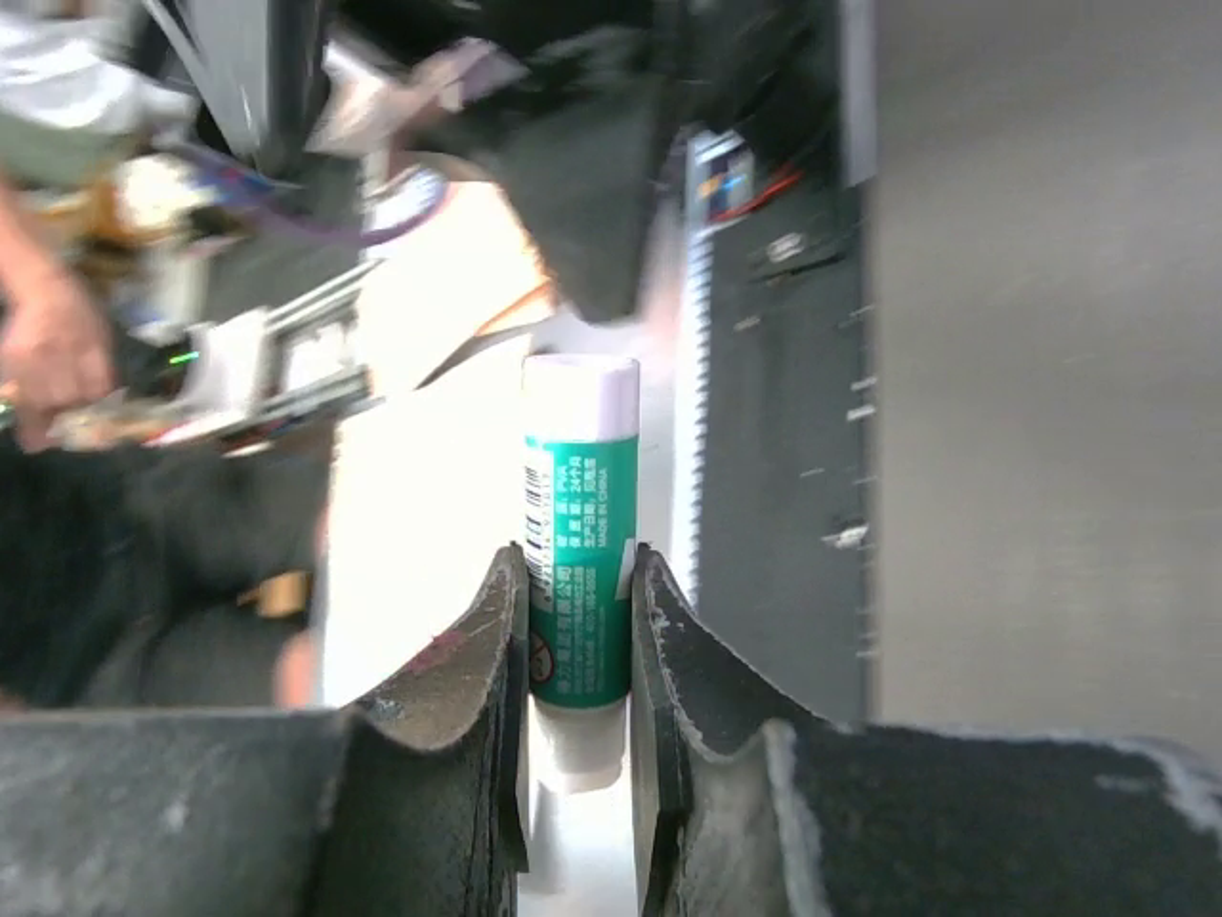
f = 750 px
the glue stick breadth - 17 millimeters
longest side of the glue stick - 77 millimeters
